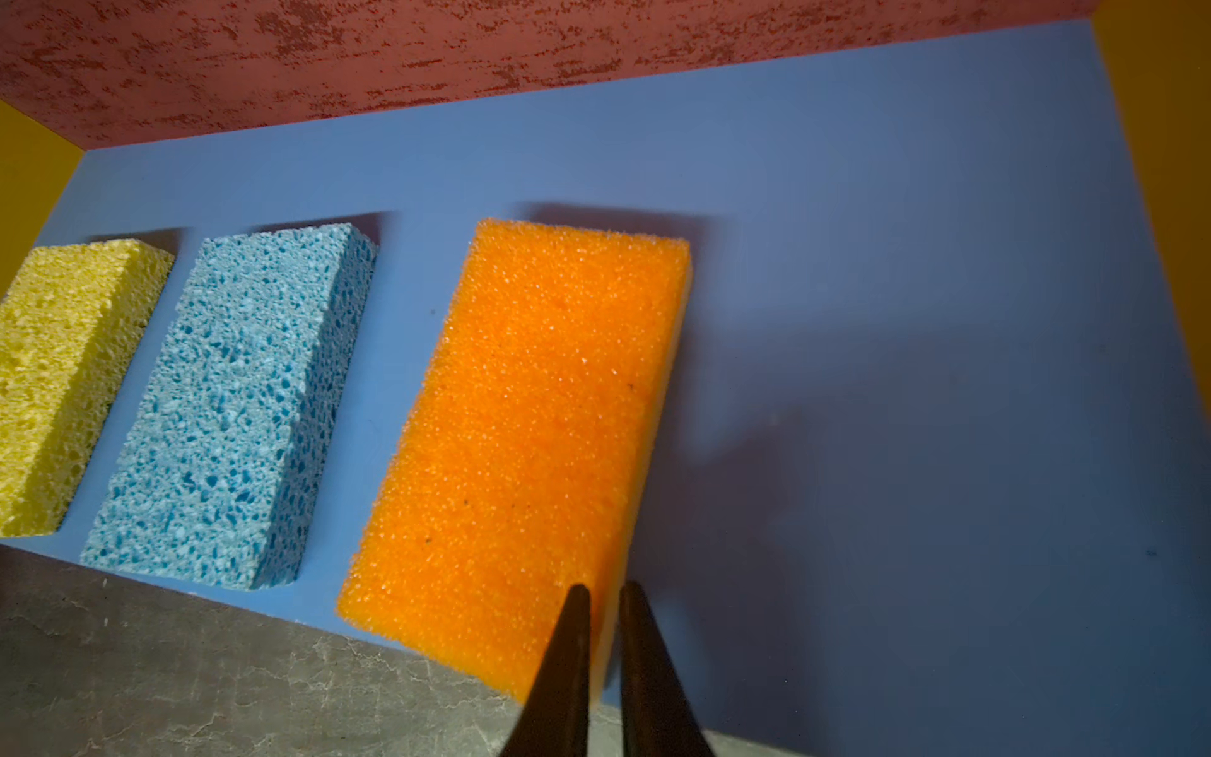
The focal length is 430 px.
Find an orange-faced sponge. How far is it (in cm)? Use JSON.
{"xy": [502, 518], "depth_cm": 10.5}
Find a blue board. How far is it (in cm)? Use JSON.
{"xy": [923, 550], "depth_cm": 10.2}
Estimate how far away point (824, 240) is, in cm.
13.2
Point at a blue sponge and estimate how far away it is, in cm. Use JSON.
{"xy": [204, 516], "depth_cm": 13.7}
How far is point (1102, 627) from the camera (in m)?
0.091
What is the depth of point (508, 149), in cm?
17.5
